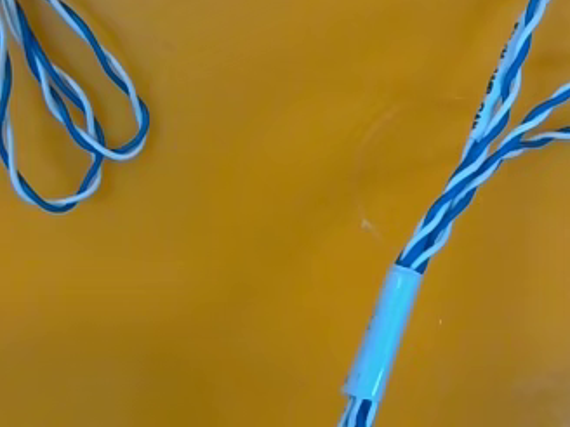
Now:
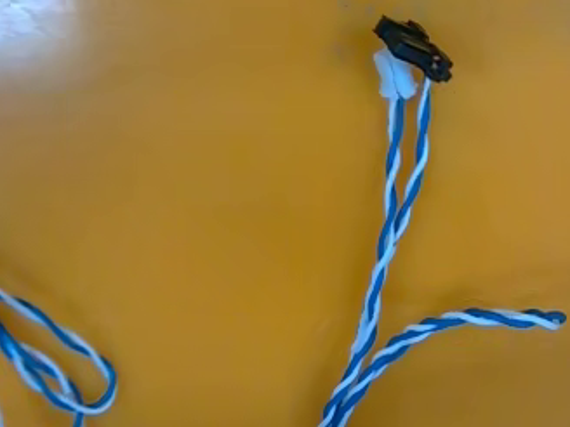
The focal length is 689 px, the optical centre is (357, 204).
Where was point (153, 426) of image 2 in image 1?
[177, 189]
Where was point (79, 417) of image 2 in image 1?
[97, 160]
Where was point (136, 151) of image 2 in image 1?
out of view
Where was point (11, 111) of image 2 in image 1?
out of view
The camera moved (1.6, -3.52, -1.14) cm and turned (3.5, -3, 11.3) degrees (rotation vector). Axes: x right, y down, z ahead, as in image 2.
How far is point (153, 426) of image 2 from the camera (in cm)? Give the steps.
Match in image 1: (177, 189)
Lens distortion: small
With the camera's turn undone = (177, 189) rotated by (-3.5, 3, -11.3) degrees = (219, 262)
Parallax in y = 262 - 426 = -164 px
Pixels from centre = 262 - 204 = 58 px
Depth = (focal length · move down - pixels from centre · move ahead) / parallax = (689 · (-3.52) - 58 · (-1.14)) / (-164) = (-2425.28 - (-66.12)) / (-164) = -2359.16 / (-164) = 14.4 cm
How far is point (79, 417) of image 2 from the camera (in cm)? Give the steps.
Match in image 1: (97, 160)
Lens distortion: small
With the camera's turn undone = (97, 160) rotated by (-3.5, 3, -11.3) degrees = (138, 250)
Parallax in y = 250 - 417 = -167 px
Pixels from centre = 250 - 204 = 46 px
Depth = (focal length · move down - pixels from centre · move ahead) / parallax = (689 · (-3.52) - 46 · (-1.14)) / (-167) = (-2425.28 - (-52.44)) / (-167) = -2372.84 / (-167) = 14.2 cm
